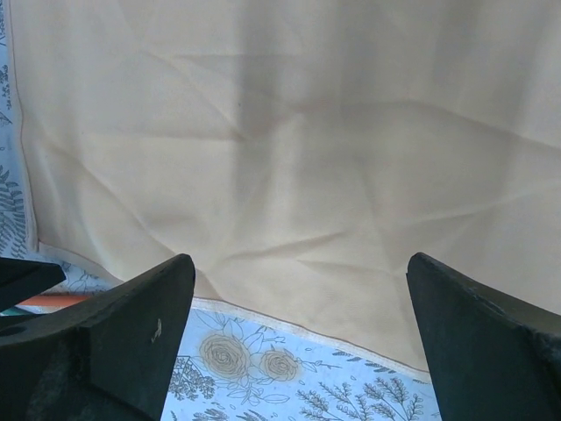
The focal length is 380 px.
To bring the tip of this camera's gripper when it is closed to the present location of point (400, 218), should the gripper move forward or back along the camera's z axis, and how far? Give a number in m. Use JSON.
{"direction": "forward", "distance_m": 0.061}

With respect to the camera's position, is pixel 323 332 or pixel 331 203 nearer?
pixel 331 203

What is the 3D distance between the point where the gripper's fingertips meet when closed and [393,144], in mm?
91

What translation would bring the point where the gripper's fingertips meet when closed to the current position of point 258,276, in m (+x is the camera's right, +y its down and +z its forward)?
(-0.022, 0.023, 0.100)

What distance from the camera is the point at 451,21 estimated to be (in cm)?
17.4

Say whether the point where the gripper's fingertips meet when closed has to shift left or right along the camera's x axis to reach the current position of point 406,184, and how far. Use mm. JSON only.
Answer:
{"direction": "right", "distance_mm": 61}

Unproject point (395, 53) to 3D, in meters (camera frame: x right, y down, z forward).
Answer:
(0.057, -0.078, 0.185)

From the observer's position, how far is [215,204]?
0.241 metres

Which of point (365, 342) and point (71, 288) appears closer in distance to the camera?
point (365, 342)

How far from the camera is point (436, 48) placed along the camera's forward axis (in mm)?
179

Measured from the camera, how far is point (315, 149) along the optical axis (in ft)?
0.695

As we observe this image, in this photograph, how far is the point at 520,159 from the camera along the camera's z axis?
183mm

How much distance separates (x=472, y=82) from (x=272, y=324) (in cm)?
18.8

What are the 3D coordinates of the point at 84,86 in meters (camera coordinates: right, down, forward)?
(-0.121, -0.077, 0.242)

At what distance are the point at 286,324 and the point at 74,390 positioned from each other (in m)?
0.190

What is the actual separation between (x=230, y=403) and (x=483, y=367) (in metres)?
0.251

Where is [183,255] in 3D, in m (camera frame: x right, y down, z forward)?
(-0.036, 0.017, 0.145)

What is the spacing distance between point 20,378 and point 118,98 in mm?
208

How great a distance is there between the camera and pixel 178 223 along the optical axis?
25.4 cm

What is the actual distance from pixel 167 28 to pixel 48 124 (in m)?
0.110

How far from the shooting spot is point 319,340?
0.251 m

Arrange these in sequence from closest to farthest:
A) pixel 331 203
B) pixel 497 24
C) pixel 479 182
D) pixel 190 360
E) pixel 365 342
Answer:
pixel 497 24, pixel 479 182, pixel 331 203, pixel 365 342, pixel 190 360

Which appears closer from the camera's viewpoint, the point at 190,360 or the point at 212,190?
the point at 212,190

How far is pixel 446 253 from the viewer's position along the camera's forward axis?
0.208 metres

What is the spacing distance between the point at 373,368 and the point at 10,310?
0.284 meters

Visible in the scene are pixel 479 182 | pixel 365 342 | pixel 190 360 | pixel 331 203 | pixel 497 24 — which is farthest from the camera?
pixel 190 360

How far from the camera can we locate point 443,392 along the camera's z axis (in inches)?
4.33
